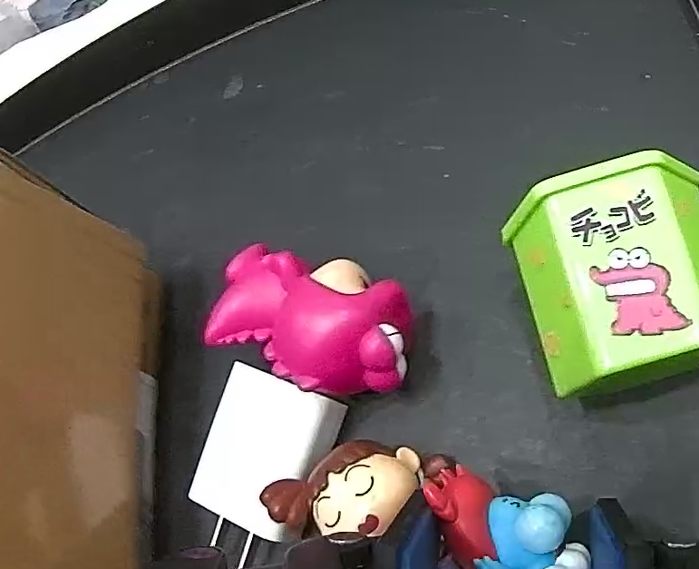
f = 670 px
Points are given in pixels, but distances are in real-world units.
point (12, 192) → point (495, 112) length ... 16.5 centimeters.
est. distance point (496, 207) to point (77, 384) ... 14.9 centimeters.
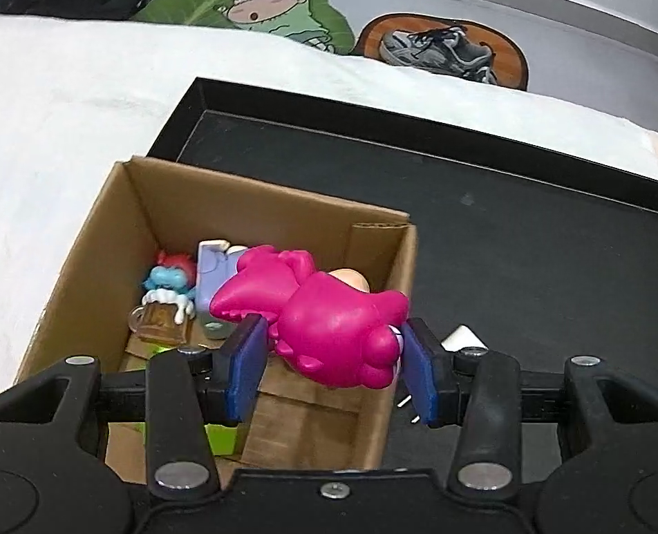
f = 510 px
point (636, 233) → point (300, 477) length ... 38.8 centimeters.
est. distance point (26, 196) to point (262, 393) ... 23.8 centimeters.
